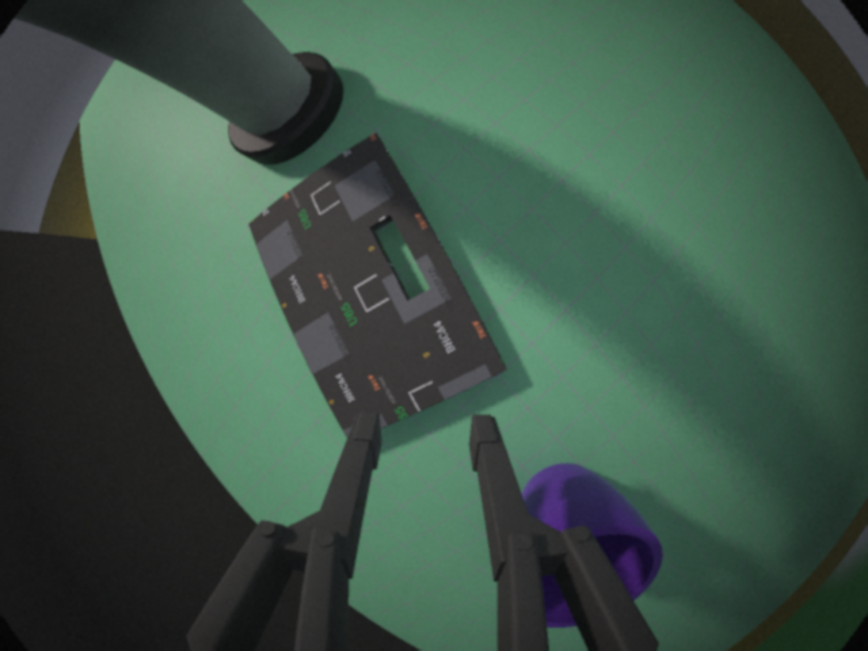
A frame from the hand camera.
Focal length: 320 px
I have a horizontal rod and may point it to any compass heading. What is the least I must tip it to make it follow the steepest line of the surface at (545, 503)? 84 degrees
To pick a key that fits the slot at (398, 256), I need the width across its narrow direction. 14 millimetres
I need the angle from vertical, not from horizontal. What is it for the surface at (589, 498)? 4 degrees
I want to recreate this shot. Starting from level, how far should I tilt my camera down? 80 degrees
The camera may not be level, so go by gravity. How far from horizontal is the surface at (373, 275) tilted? 0 degrees
